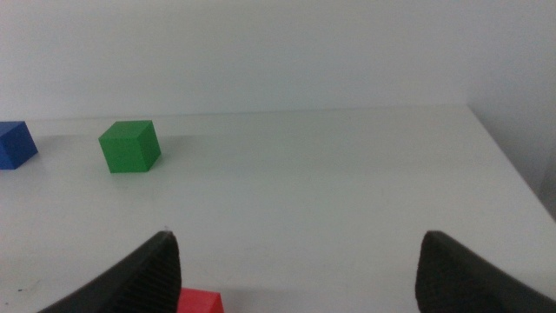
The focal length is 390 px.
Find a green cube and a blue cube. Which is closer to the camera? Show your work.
Green cube: pixel (128, 142), depth ≈ 47.9 cm
Blue cube: pixel (18, 149), depth ≈ 55.1 cm
Depths: 47.9 < 55.1
Closer: green cube
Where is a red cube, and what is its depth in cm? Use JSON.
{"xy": [200, 301], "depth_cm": 24.6}
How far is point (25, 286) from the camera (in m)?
0.344
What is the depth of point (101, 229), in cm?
40.8
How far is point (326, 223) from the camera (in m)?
0.389
